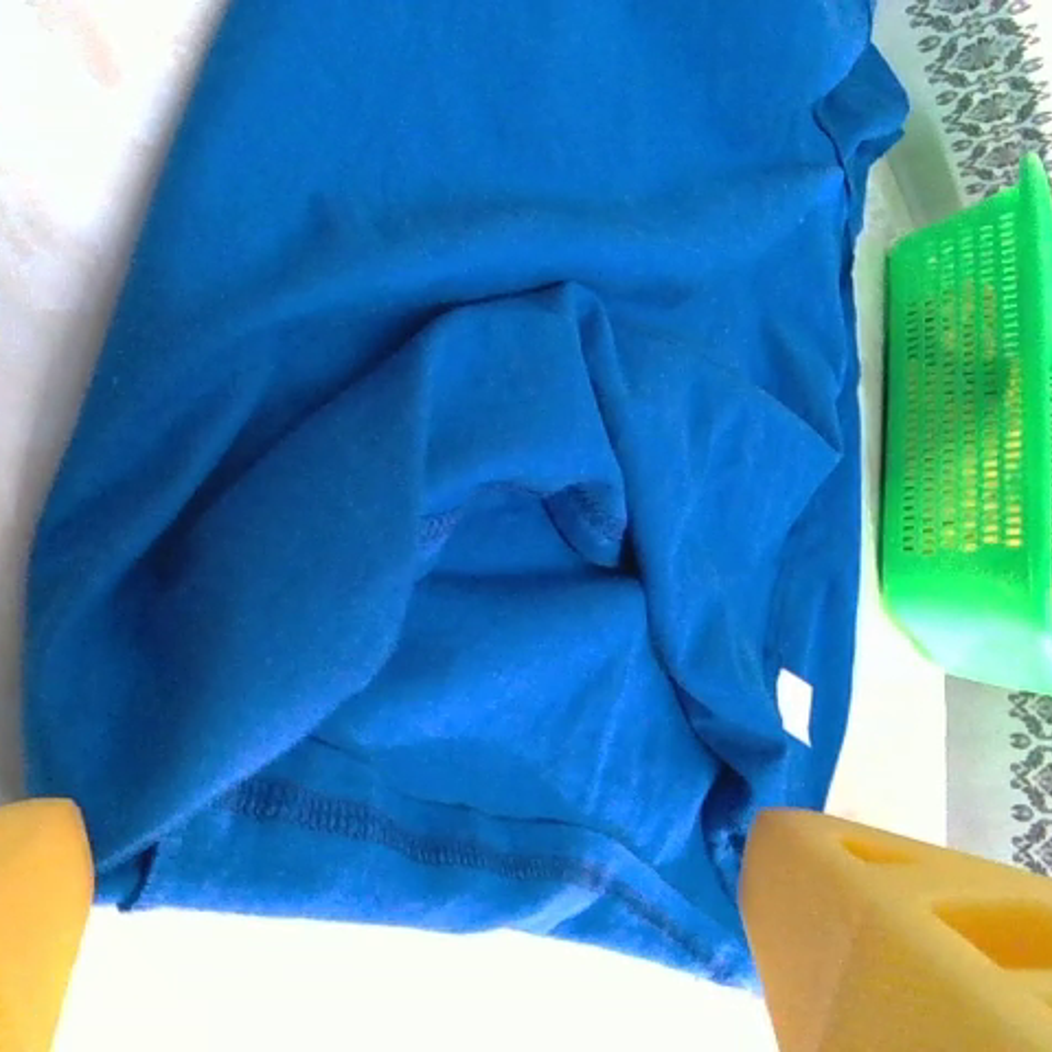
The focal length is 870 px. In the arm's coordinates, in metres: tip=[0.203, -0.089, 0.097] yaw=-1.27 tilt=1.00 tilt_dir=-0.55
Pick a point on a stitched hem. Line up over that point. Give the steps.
Stitched hem: pixel (446, 842)
Where the gripper would land: (60, 774)
Gap right in the picture ≈ 0.106 m
Gap up in the picture ≈ -0.028 m
Picture right, in the arm's axes = (cos(yaw), sin(yaw)) = (cos(-1.27), sin(-1.27)) = (0.296, -0.955)
Picture up, in the arm's axes = (-sin(yaw), cos(yaw)) = (0.955, 0.296)
Move = gap right · picture right + gap up · picture up = 0.106 · (0.296, -0.955) + (-0.028) · (0.955, 0.296) = (0.005, -0.110) m
New position = tip + move = (0.203, -0.089) + (0.005, -0.110) = (0.208, -0.199) m
Length of the move = √(0.005² + (-0.110)²) = 0.110 m
Lined up before moving (within 0.02 m)? 0.110 ≥ 0.02, so no
